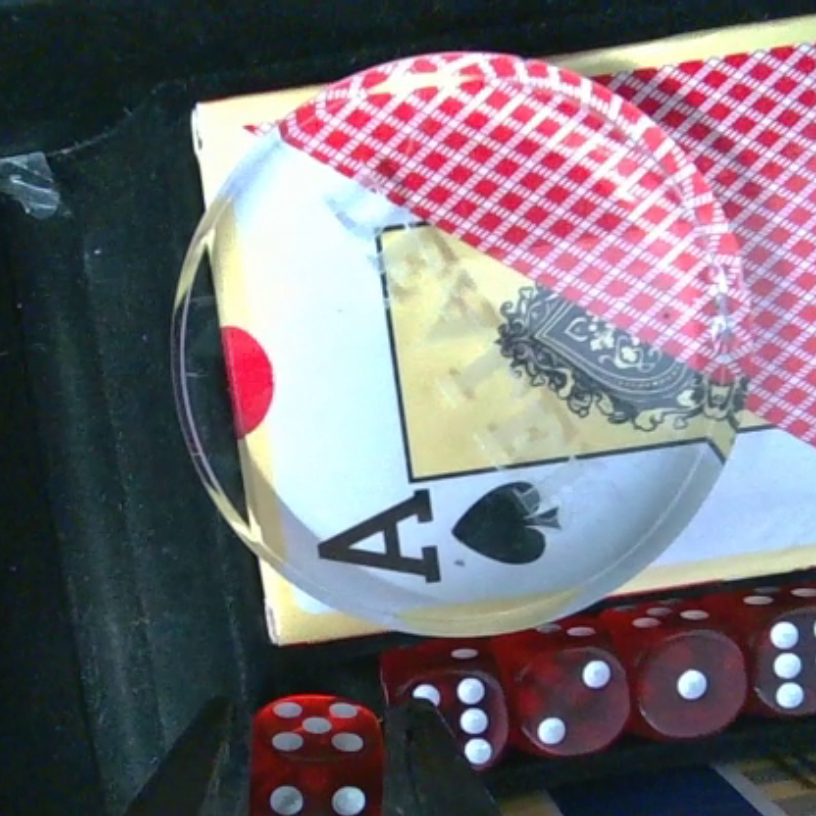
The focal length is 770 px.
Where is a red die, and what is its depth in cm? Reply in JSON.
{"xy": [318, 754], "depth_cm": 7.4}
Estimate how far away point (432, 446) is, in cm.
8.7
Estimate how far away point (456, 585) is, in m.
0.088
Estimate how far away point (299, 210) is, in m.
0.085
